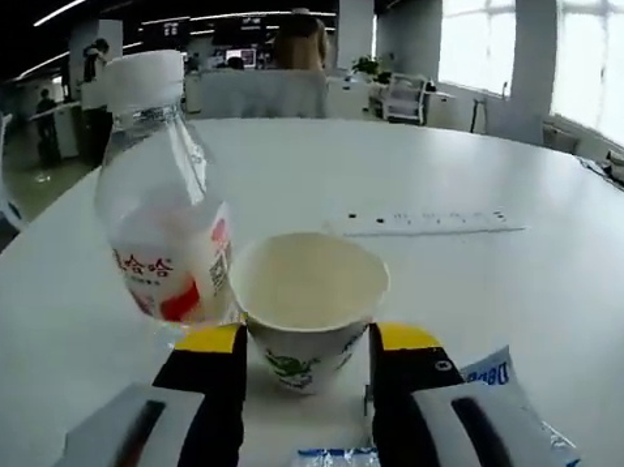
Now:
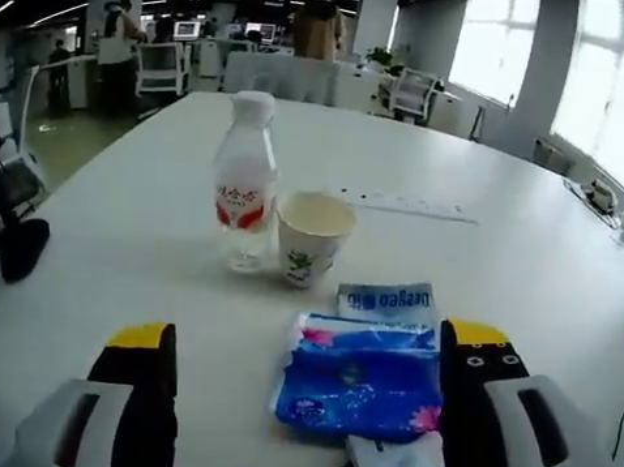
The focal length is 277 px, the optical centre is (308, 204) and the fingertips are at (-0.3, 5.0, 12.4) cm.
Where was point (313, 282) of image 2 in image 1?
[322, 386]
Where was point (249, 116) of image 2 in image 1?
[128, 95]
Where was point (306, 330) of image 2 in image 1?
out of view
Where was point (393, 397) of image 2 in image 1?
out of view
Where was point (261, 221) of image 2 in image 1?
[203, 307]
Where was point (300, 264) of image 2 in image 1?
[292, 370]
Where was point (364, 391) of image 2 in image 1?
out of view
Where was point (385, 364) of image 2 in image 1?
out of view
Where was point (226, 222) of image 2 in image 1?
[147, 311]
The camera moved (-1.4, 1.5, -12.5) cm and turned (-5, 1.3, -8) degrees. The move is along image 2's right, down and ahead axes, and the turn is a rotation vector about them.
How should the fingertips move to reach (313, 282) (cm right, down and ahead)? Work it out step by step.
Same point in image 1: (322, 386)
Lens distortion: too large to triangulate
Estimated depth: about 26.8 cm
Right of the camera: about 0.6 cm
Down from the camera: about 7.8 cm
Offset = (right, down, depth) - fingertips = (0.6, 7.8, 26.8) - (-0.3, 5.0, 12.4) = (0.9, 2.8, 14.4) cm
Between the fingers? no
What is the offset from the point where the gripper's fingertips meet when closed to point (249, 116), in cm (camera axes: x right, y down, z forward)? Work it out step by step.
Same point in image 1: (128, 95)
Lens distortion: too large to triangulate
Estimated depth: about 19.6 cm
Right of the camera: about -4.4 cm
Down from the camera: about -6.5 cm
Offset = (right, down, depth) - fingertips = (-4.4, -6.5, 19.6) - (-0.3, 5.0, 12.4) = (-4.1, -11.5, 7.2) cm
Between the fingers? no
